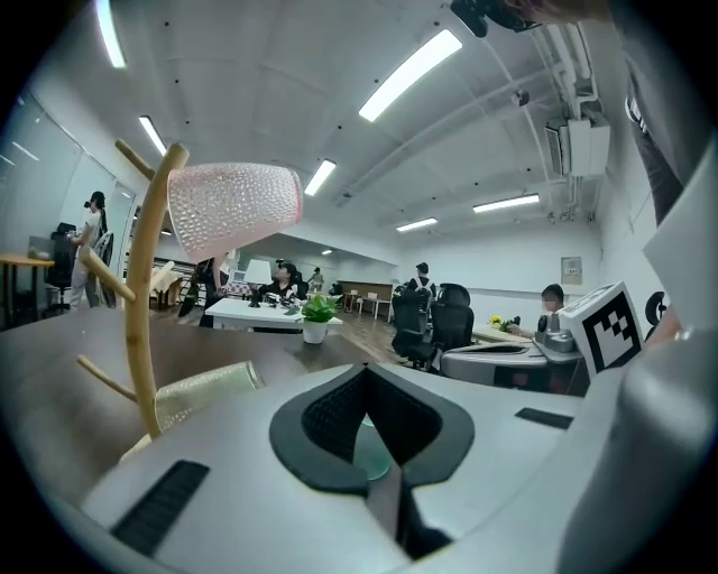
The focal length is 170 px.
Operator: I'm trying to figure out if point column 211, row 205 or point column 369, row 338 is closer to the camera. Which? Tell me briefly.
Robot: I'd say point column 211, row 205.
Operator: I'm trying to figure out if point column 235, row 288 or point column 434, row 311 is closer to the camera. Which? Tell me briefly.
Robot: I'd say point column 434, row 311.
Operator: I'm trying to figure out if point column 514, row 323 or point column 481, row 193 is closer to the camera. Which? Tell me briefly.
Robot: I'd say point column 514, row 323.
